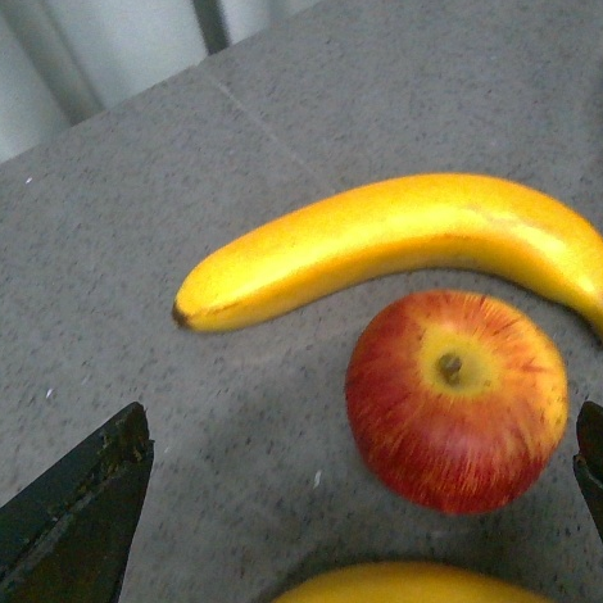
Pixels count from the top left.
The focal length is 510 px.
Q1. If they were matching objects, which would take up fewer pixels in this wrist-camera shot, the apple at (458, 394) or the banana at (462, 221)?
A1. The banana

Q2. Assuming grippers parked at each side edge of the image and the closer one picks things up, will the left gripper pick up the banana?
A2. No

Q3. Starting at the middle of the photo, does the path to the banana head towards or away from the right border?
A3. Towards

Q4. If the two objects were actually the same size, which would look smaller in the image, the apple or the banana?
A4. The banana

